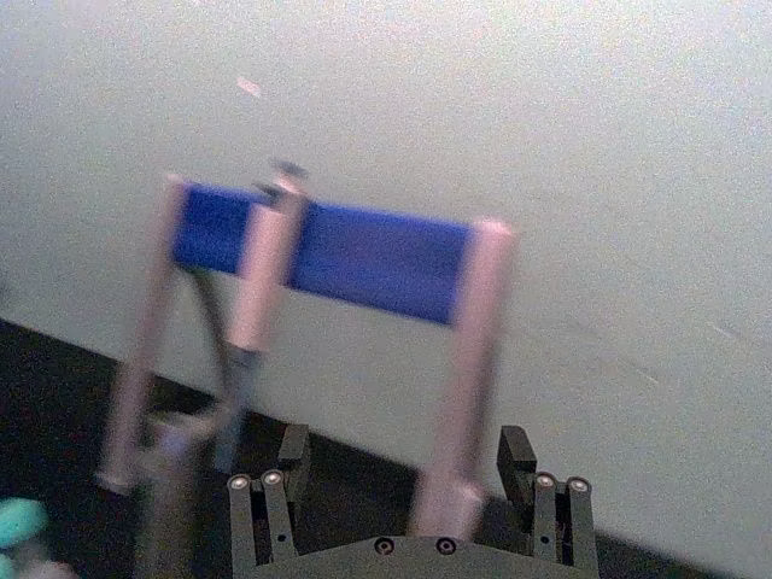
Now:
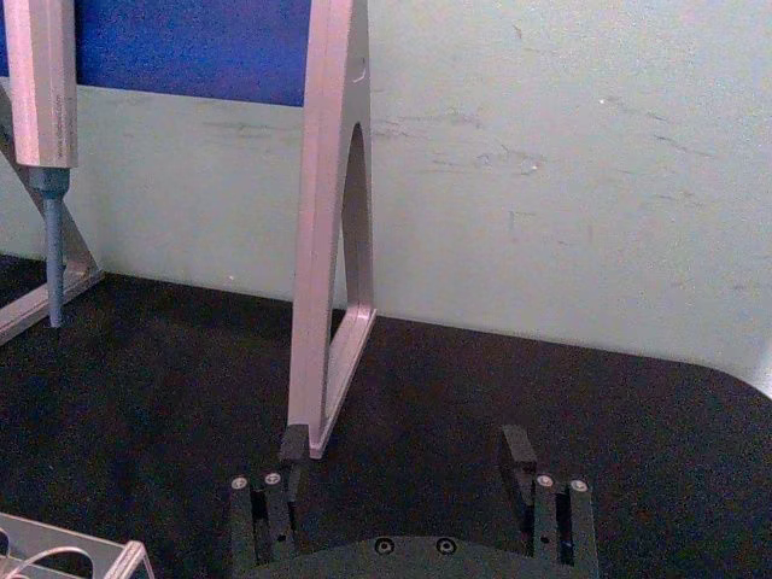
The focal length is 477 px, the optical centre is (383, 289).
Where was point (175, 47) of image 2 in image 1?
[362, 272]
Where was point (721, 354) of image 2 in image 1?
out of view
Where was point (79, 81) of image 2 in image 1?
[290, 285]
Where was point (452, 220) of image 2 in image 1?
[566, 416]
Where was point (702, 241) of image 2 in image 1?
out of view
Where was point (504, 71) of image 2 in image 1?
[623, 297]
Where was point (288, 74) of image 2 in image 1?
[447, 303]
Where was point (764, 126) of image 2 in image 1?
out of view
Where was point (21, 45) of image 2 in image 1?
[261, 266]
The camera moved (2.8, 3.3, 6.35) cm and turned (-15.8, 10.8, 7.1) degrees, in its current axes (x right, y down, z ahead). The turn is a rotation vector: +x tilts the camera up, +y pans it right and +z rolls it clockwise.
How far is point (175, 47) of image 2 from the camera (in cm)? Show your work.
In image 1: (362, 272)
Lens distortion: small
Corrected for the turn = (362, 272) rotated by (15.8, -10.8, -7.1) degrees = (256, 142)
Disparity in y = 142 − 47 = 95 px
Pixels from centre = 142 − 289 = -147 px
Depth = (focal length × move down − pixels from centre × move ahead) / disparity = (477 × 3.3 − (-147) × 6.35) / 95 = (1574.1 − (-933.45)) / 95 = 2507.55 / 95 = 26.4 cm
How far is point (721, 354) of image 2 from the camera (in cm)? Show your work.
In image 1: out of view, so can't triangulate
Estimated depth ≈ 41.3 cm
